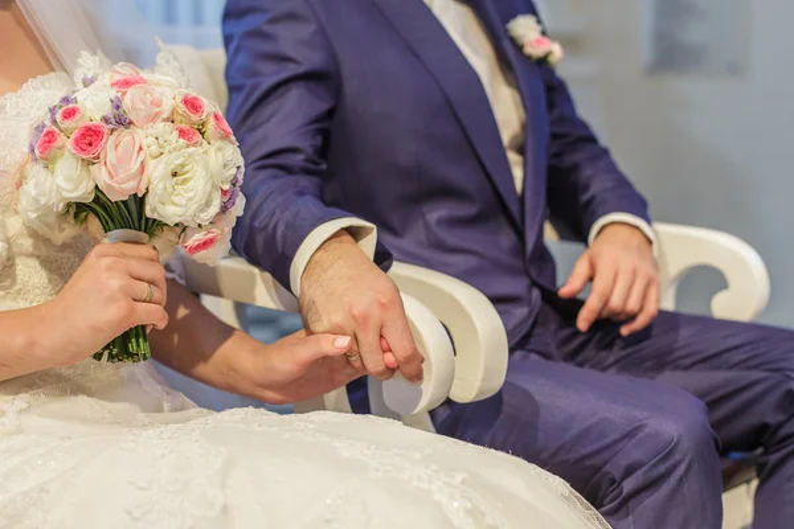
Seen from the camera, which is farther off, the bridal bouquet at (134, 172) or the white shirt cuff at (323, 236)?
the white shirt cuff
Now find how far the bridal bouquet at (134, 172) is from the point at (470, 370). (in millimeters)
The distance is about 436 mm.
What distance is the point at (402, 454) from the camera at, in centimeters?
143.2 cm or so.
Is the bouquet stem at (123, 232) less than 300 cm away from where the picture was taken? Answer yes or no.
Yes.
